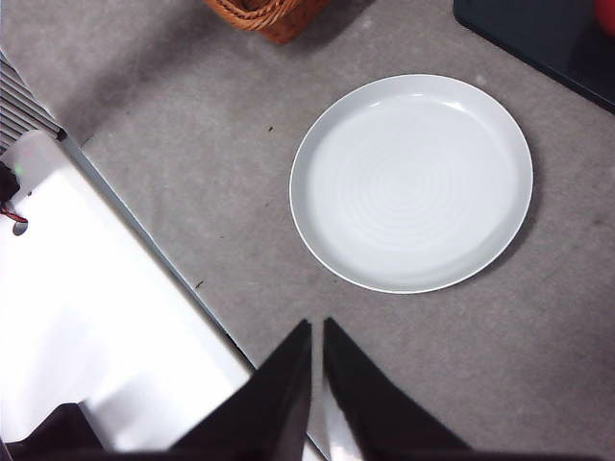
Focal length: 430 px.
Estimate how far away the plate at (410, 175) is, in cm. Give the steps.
Real size ≈ 18.4 cm
Edge pixels: (290, 184), (531, 184)
Size in pixels = 531 - 290 = 241 px
Depth = focal length * real size / size in pixels = 430 * 18.4 / 241 = 32.8 cm
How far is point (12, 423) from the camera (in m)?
0.381
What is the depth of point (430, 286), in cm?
31.0
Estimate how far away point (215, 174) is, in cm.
41.0
